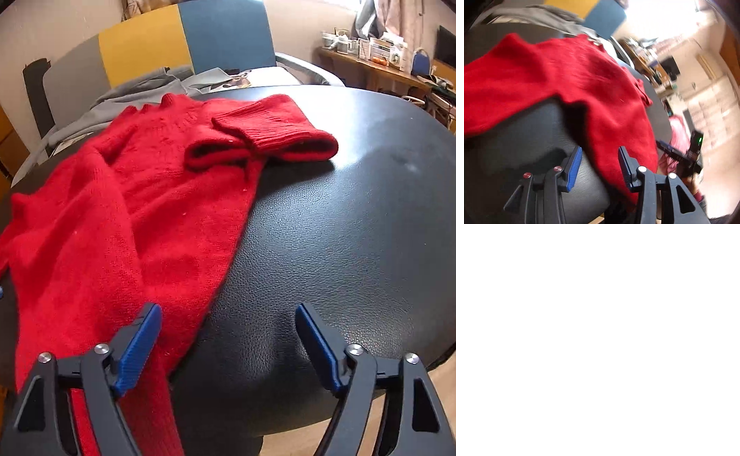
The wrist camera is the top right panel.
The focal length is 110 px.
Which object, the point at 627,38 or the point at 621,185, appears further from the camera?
the point at 627,38

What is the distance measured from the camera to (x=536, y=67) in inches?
5.42

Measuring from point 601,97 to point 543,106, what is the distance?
0.109 meters

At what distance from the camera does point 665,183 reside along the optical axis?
0.205 ft

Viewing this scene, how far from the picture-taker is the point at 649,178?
0.065m

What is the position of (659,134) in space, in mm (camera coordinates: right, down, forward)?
(270, 63, 420)

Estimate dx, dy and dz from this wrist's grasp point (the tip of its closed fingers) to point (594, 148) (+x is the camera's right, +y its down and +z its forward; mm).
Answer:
(-8, 9, 32)

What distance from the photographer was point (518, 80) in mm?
122

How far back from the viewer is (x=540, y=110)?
143mm

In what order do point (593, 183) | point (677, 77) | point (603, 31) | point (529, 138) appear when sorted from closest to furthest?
point (529, 138)
point (593, 183)
point (603, 31)
point (677, 77)

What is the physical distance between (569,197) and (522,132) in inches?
4.36

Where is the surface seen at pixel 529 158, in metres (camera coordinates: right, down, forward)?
(-0.090, 0.049, 0.108)

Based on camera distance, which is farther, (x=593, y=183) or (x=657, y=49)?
(x=657, y=49)

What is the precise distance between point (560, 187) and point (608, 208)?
138 mm

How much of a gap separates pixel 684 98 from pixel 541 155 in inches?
124.29

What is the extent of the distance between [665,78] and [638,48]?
97.5 centimetres

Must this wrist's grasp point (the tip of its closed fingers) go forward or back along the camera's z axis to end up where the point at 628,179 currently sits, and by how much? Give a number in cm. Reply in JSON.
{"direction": "back", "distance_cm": 5.4}

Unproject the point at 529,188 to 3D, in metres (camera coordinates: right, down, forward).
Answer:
(-0.050, 0.049, 0.053)

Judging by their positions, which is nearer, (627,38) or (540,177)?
(540,177)

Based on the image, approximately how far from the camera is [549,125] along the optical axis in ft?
0.475

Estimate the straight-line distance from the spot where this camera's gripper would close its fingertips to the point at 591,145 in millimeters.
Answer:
35

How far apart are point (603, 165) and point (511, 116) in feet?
0.515

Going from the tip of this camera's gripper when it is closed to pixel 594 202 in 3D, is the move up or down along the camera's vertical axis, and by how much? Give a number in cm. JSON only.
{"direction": "down", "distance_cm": 9.8}

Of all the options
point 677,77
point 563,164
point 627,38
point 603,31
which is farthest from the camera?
point 677,77

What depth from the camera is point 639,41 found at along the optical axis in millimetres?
1083

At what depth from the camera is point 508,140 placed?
9.8cm

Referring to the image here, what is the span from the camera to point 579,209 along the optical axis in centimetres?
11.6
